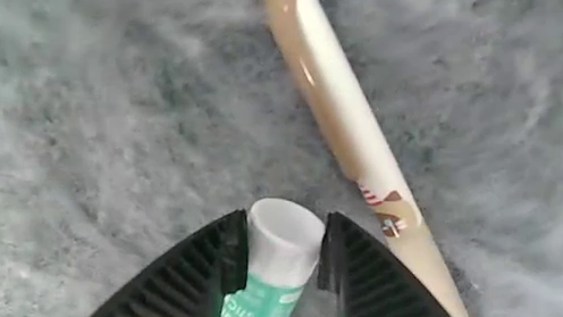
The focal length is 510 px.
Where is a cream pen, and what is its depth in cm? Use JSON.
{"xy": [307, 41], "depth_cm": 11.9}
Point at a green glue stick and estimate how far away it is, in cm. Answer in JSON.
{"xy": [284, 231], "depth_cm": 12.3}
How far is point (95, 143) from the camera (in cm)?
14.0
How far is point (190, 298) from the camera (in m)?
0.102
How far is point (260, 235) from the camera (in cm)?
12.1
